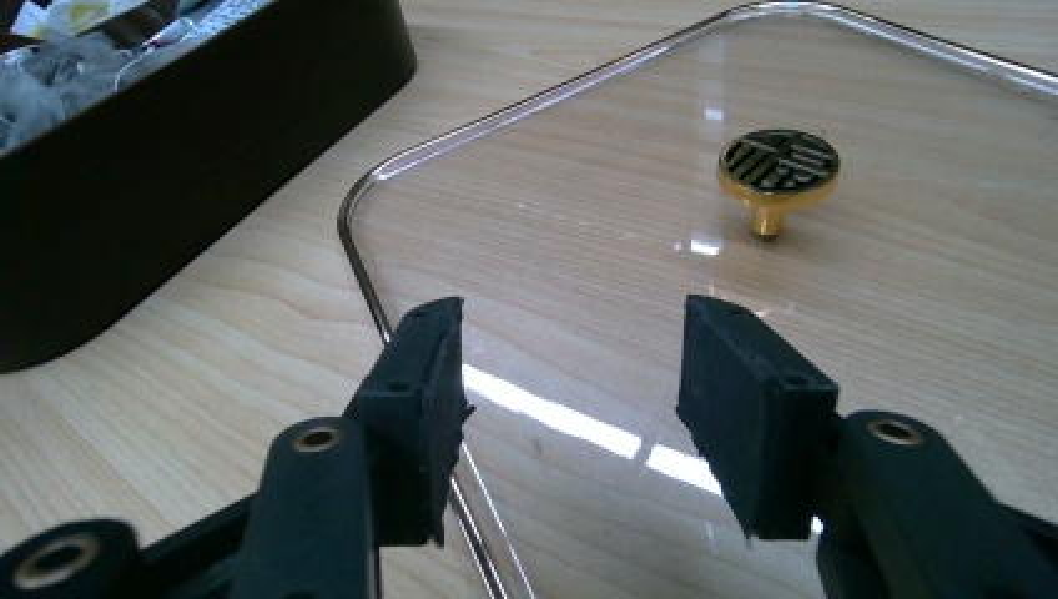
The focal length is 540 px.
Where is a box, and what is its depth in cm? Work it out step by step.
Position in the image: (126, 188)
Opposite edges: (140, 83), (224, 231)
Apparent size = √((224 − 140)² + (231 − 83)²) = 170 px
True size ≈ 6.1 cm
Depth = focal length × true size ÷ apparent size = 540 × 6.1 ÷ 170 = 19.4 cm
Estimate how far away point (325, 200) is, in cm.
23.0
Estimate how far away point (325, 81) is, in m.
0.243
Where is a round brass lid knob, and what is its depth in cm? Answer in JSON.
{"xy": [777, 168], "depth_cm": 15.5}
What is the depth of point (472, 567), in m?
0.125
